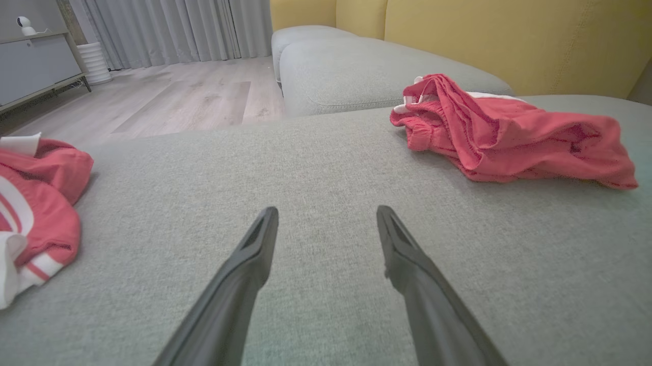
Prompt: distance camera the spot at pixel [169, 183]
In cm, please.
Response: Approximately 22.9 centimetres

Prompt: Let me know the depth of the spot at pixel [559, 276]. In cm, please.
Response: Approximately 14.2 centimetres

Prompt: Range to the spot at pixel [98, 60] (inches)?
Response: Approximately 90.5 inches

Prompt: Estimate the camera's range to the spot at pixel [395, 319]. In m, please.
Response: Approximately 0.128 metres

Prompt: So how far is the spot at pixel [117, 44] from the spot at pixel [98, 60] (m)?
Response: Approximately 0.765 metres

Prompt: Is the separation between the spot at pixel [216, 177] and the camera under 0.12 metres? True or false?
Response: False

